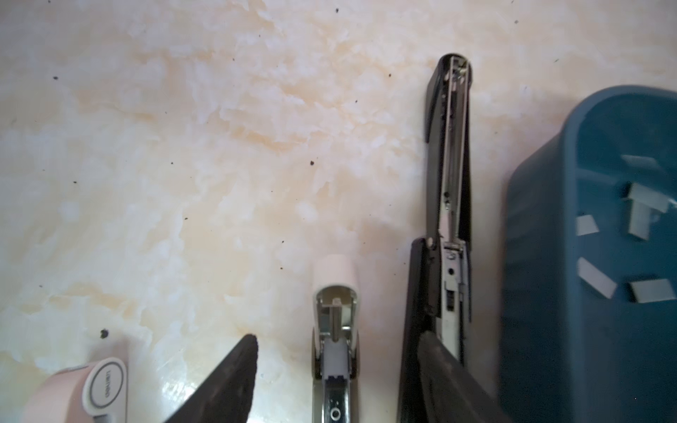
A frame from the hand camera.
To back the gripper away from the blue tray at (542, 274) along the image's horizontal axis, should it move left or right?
left

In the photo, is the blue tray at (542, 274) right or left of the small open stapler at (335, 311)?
right

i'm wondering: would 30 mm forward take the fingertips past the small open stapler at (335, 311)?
Yes

